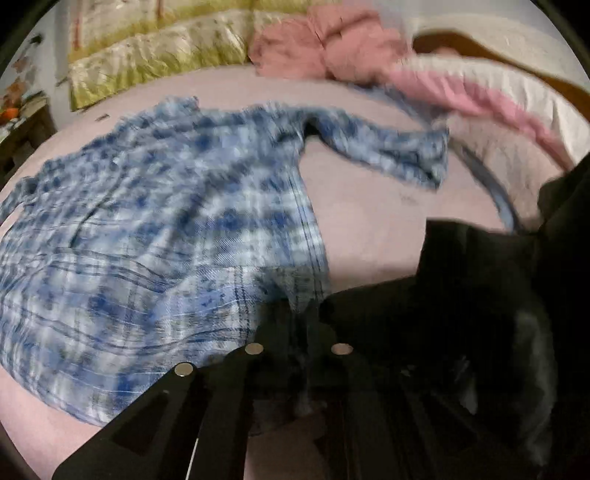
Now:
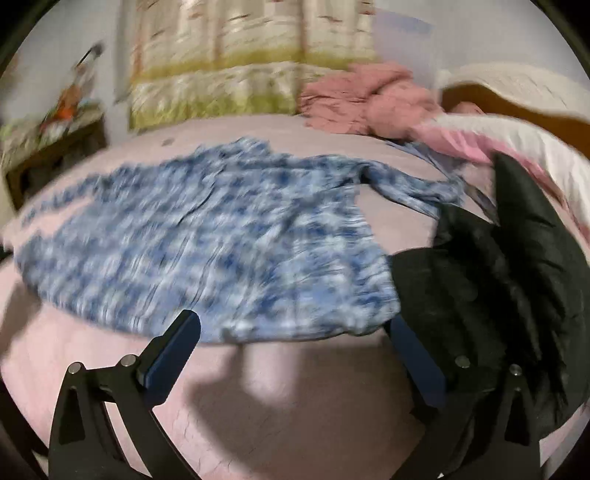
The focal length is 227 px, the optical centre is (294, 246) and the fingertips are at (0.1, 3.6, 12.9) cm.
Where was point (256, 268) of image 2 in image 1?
[137, 304]
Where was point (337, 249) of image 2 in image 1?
[256, 255]
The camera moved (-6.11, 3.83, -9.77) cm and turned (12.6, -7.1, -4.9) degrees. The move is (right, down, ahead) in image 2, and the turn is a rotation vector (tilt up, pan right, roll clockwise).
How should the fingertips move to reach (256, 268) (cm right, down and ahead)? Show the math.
Match in image 1: (137, 304)
Lens distortion: too large to triangulate
Depth by eye ≈ 22.3 cm
Right of the camera = (x − centre x) × depth / focal length = (256 − 294) × 22.3 / 227 = -3.7 cm
Down from the camera = (y − centre y) × depth / focal length = (268 − 246) × 22.3 / 227 = 2.2 cm
Offset = (right, down, depth) − fingertips = (-3.7, 2.2, 22.3) − (0.1, 3.6, 12.9) = (-3.8, -1.4, 9.4) cm
Between the fingers? no
